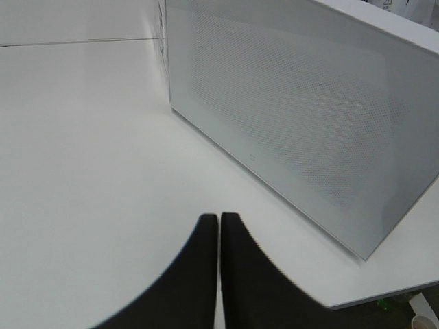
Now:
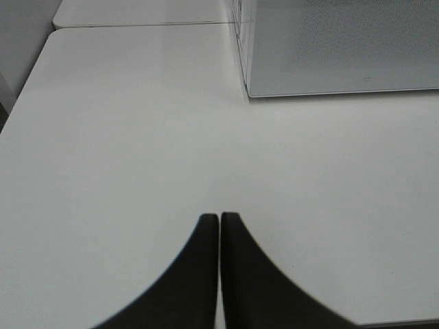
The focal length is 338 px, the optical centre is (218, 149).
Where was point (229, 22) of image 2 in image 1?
[153, 38]
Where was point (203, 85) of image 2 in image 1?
[130, 100]
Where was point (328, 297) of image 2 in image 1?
hidden
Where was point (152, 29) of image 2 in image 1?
[74, 47]
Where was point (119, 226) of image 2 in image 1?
[46, 250]
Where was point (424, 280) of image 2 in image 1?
[344, 263]
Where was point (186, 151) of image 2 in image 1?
[115, 166]
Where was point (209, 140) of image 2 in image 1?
[139, 154]
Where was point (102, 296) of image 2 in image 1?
out of view
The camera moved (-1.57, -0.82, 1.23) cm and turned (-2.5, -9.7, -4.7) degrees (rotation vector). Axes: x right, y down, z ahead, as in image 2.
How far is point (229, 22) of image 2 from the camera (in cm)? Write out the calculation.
Match in image 1: (153, 38)
Lens distortion: small
Without the rotation = (153, 38) rotated by (2.5, 9.7, 4.7) degrees = (220, 21)
Disparity in x = 220 - 229 = -9 px, too small to triangulate
Depth ≈ 66.3 cm
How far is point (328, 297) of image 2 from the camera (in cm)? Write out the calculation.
Match in image 1: hidden, so can't triangulate
Depth ≈ 33.6 cm
